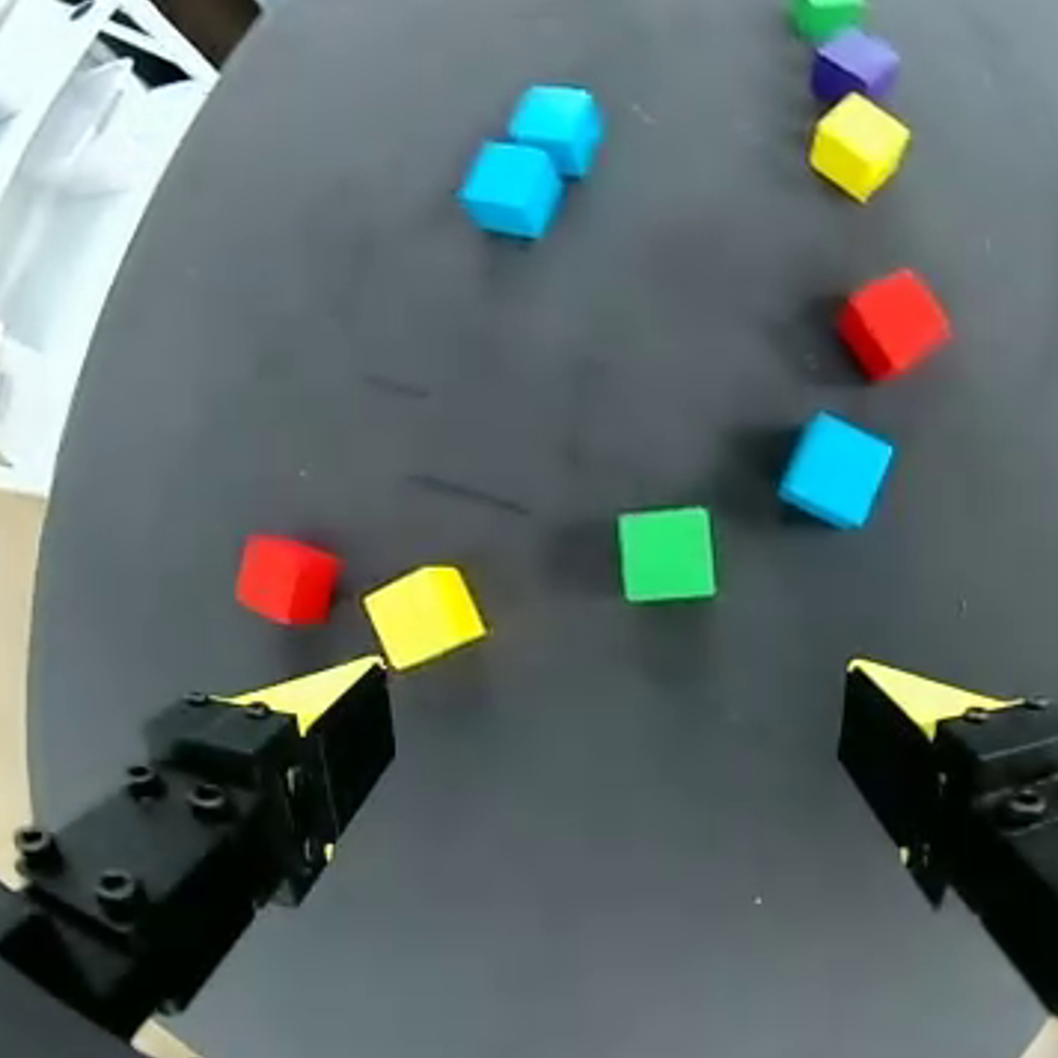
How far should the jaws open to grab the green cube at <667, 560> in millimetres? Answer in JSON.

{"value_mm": 30}

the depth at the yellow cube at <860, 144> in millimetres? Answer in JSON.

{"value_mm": 224}

